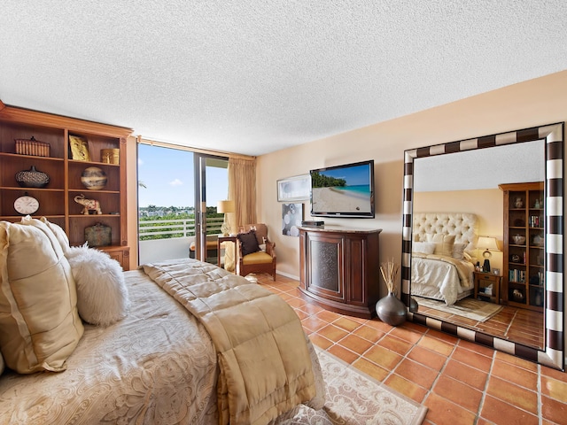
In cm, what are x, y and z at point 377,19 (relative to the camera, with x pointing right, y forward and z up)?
(55, 140, 114)

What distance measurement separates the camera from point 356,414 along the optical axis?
148 centimetres

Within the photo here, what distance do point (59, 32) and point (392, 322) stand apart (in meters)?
3.63

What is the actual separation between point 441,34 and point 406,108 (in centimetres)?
115

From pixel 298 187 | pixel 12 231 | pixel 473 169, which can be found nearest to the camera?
pixel 12 231

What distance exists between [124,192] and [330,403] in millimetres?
3350

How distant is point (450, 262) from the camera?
249 centimetres

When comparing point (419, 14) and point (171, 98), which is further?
point (171, 98)

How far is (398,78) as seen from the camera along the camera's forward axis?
203cm

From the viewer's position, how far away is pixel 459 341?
7.54 feet

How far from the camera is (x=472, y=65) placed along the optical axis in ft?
6.04

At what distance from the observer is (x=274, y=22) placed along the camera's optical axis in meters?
1.43

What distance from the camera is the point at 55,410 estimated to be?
0.71 m

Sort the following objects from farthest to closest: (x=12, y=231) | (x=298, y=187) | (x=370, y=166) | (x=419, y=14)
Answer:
1. (x=298, y=187)
2. (x=370, y=166)
3. (x=419, y=14)
4. (x=12, y=231)

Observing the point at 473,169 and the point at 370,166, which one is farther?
the point at 370,166

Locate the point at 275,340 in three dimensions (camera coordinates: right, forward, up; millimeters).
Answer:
(-38, 1207, -647)

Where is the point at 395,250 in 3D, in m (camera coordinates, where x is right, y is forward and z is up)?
(1.37, 2.91, -0.46)

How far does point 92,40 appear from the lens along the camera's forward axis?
5.12 feet

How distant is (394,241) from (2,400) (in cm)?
313

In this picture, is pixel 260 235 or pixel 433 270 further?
pixel 260 235

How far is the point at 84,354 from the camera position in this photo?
94cm

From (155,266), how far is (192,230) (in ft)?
10.2

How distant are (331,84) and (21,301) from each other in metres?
2.36
